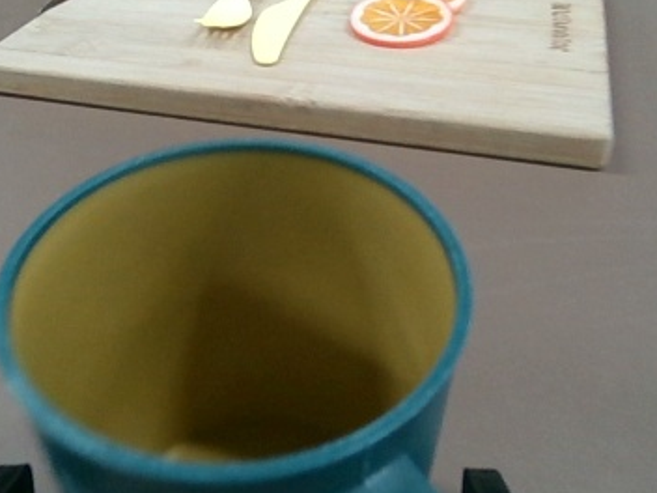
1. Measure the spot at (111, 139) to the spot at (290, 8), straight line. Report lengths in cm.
14.1
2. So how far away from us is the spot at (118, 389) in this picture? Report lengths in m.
0.174
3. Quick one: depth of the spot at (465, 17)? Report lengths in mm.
416
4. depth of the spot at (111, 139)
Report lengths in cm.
34.6
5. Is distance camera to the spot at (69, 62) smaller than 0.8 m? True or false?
True
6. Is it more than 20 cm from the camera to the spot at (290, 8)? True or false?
True
